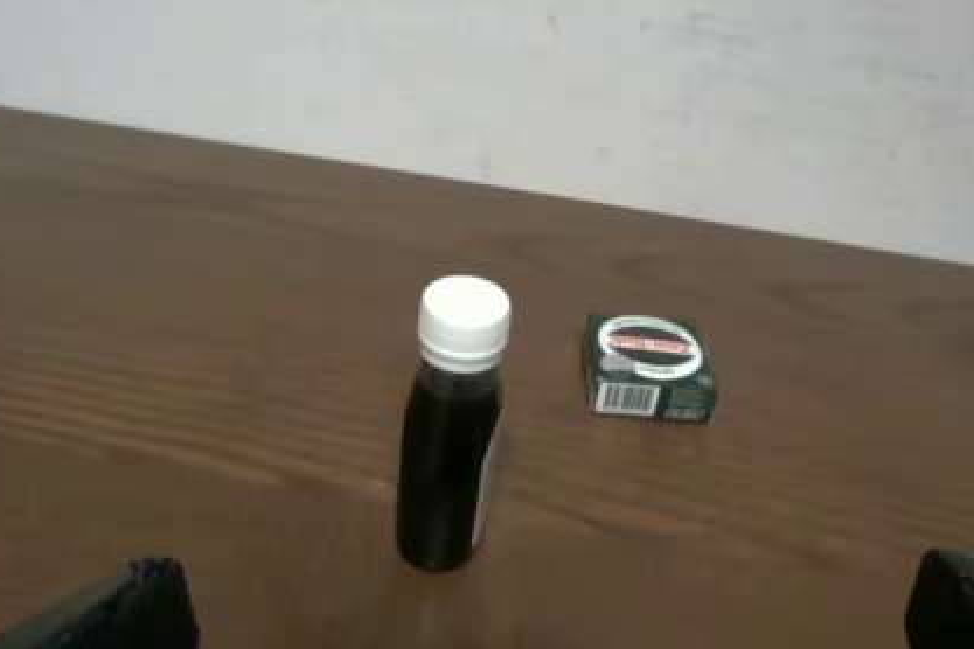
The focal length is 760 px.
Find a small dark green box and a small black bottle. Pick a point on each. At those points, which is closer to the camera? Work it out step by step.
Small dark green box: pixel (650, 374), depth ≈ 37.9 cm
Small black bottle: pixel (451, 416), depth ≈ 25.8 cm
Depths: 25.8 < 37.9
Closer to the camera: small black bottle
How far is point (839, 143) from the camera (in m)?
0.57
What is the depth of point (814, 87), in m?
0.55
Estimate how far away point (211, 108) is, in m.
0.59
